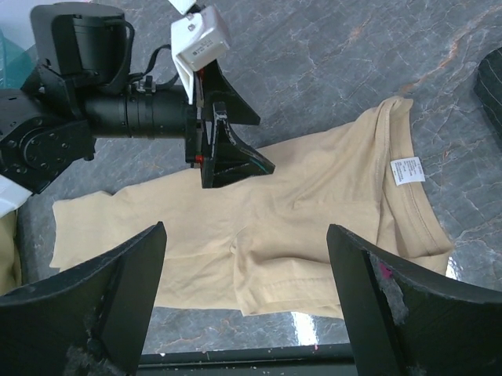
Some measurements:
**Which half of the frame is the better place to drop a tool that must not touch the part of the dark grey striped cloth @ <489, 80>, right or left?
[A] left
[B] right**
A

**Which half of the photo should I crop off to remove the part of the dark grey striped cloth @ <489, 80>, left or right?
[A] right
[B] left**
A

